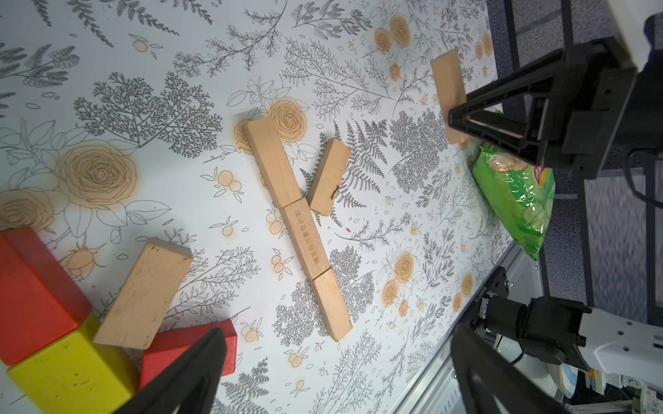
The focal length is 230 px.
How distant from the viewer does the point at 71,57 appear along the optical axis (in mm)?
148

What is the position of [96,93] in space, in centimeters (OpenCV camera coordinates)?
(-15.9, -7.0, 15.5)

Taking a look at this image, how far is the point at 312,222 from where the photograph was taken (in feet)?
0.759

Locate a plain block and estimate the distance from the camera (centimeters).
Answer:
[143,293], 14.7 centimeters

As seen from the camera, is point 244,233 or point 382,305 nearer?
point 244,233

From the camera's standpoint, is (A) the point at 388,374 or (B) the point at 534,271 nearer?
(A) the point at 388,374

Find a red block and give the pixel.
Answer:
[180,344]

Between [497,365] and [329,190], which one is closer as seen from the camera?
[497,365]

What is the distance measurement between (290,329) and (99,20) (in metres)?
0.271

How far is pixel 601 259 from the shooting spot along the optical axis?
0.538m

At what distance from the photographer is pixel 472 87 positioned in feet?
1.387

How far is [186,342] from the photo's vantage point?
0.543 ft

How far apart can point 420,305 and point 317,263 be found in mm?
205

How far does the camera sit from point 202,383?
0.085 meters

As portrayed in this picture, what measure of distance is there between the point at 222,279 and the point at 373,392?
9.64 inches

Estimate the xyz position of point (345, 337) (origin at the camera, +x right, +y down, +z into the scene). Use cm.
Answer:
(1.2, 14.5, 27.4)

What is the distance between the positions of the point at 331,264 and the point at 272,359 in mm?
103

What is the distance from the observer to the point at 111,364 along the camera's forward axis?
14.2cm

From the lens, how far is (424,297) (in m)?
0.357
